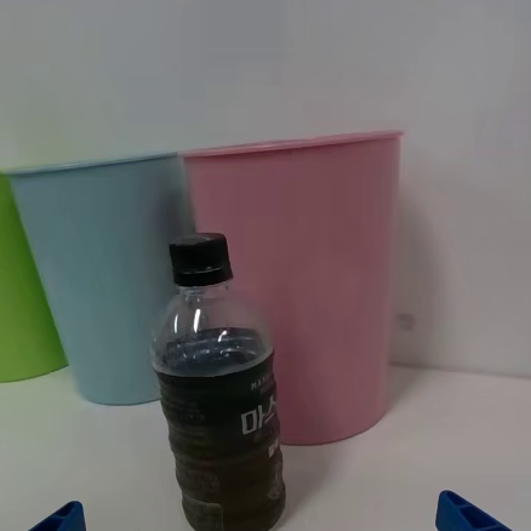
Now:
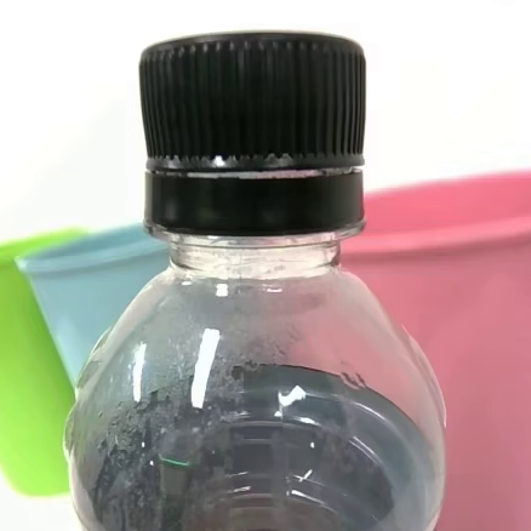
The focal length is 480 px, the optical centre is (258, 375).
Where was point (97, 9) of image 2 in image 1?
out of view
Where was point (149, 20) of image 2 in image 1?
out of view
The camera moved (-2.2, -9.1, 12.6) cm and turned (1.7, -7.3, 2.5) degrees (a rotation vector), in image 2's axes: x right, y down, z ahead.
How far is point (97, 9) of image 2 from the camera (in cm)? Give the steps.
In image 1: out of view, so can't triangulate
Depth by eye ≈ 37.0 cm
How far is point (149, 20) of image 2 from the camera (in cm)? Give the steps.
In image 1: out of view, so can't triangulate
Depth by eye ≈ 35.2 cm
